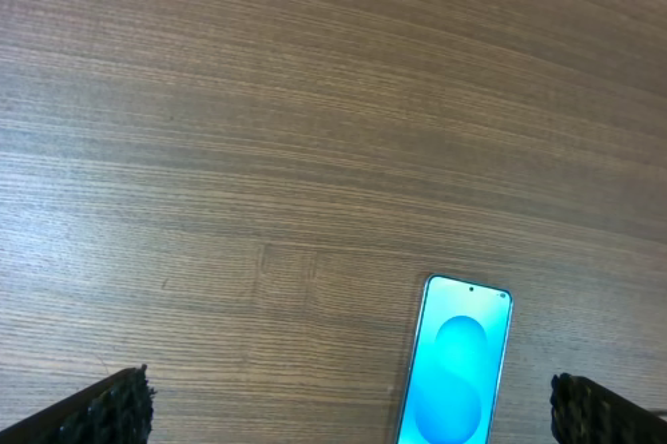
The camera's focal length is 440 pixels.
> Looking at the image, is the phone @ (464, 313) situated on the gripper's left or right?
right
> How far should I advance the hand so its fingertips are level with the phone @ (464, 313)? (in centimetres) Number only.
19.4
